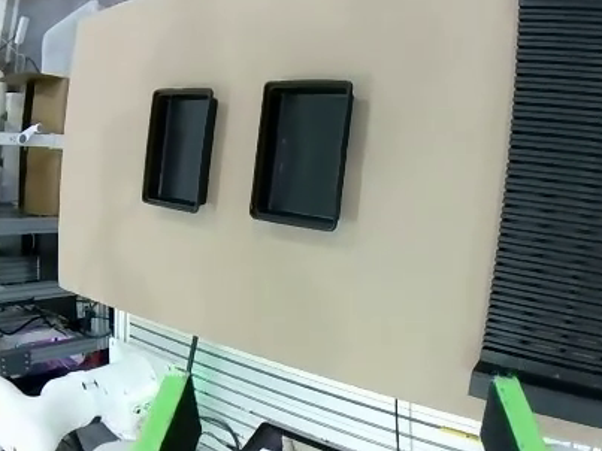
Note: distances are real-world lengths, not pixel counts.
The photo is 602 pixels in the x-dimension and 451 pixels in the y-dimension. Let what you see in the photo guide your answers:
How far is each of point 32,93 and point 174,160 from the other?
1736 millimetres

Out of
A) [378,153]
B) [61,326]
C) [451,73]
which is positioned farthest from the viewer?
[61,326]

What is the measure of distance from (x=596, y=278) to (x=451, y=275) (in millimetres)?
171

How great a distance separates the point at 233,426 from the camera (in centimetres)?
100.0

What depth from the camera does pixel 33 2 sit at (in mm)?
3006

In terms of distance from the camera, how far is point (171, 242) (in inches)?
34.64

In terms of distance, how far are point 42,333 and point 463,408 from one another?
2.27 meters

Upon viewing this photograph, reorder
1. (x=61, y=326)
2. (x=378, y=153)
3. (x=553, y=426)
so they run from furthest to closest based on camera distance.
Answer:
1. (x=61, y=326)
2. (x=378, y=153)
3. (x=553, y=426)

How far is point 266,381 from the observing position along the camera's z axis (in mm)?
943

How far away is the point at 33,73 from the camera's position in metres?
2.03

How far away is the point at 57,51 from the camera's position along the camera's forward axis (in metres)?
2.54

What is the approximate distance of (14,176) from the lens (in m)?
2.33

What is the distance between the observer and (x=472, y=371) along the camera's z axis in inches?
21.11

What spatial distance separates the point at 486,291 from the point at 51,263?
2368 mm

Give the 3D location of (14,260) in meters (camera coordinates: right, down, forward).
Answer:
(-1.473, 0.169, 2.465)

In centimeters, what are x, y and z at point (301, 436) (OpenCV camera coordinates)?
(-0.3, 37.4, 89.5)

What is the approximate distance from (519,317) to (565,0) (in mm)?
348

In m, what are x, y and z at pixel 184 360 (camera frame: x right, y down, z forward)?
(-0.244, 0.279, 1.067)

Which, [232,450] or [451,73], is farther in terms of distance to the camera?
[232,450]

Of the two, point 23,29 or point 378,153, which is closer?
point 378,153

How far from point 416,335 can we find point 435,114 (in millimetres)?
267

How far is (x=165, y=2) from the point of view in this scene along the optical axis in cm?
88.9

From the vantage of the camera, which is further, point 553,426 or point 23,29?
point 23,29
